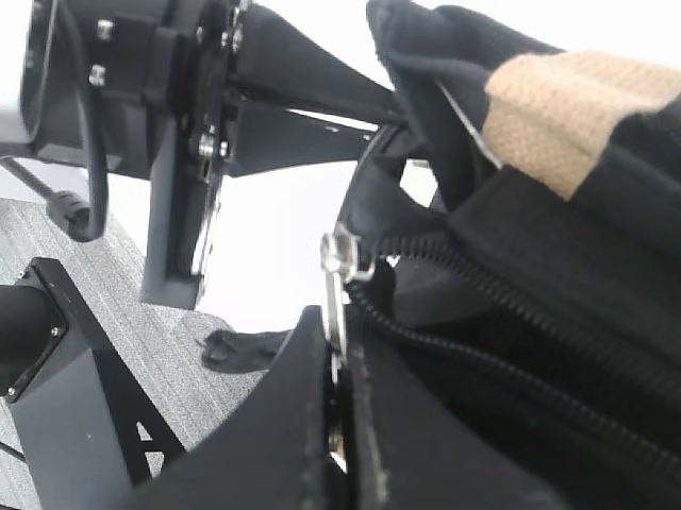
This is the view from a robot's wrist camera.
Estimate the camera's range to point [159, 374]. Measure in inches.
Point [159, 374] sits about 53.4in away.
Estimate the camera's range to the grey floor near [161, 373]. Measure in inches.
The grey floor near [161, 373] sits about 53.2in away.
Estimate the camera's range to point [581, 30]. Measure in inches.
Point [581, 30] sits about 11.7in away.
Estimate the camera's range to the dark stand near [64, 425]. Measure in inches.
The dark stand near [64, 425] sits about 16.8in away.
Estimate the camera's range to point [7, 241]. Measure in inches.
Point [7, 241] sits about 73.7in away.
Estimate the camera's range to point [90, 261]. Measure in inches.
Point [90, 261] sits about 60.4in away.
